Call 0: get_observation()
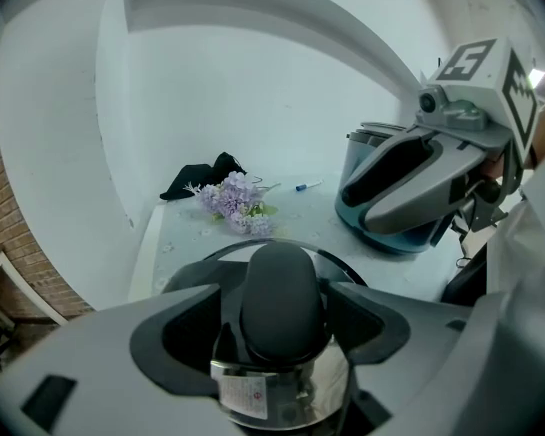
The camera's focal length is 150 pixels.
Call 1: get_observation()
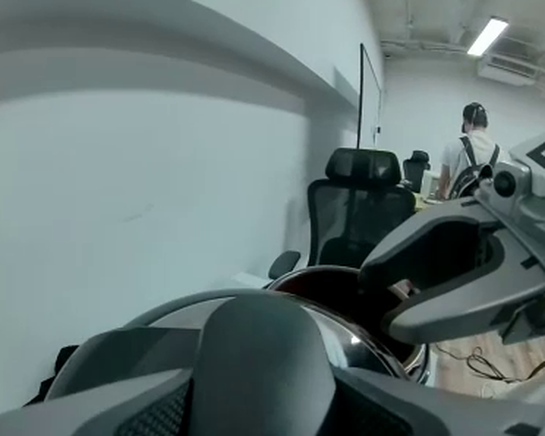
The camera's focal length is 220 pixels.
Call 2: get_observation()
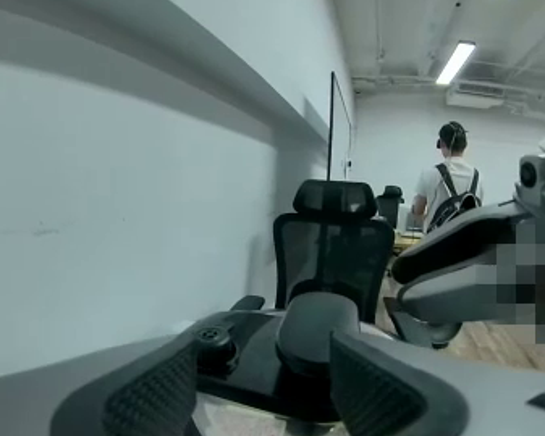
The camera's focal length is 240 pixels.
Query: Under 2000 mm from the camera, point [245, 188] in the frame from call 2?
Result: yes
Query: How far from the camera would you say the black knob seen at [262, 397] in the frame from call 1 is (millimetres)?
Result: 75 mm
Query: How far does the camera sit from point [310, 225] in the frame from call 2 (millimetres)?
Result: 1013 mm
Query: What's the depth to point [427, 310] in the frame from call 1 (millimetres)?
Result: 99 mm
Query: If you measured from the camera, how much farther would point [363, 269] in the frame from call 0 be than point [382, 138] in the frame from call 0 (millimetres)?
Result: 43 mm
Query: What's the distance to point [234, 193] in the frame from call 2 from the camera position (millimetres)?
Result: 920 mm
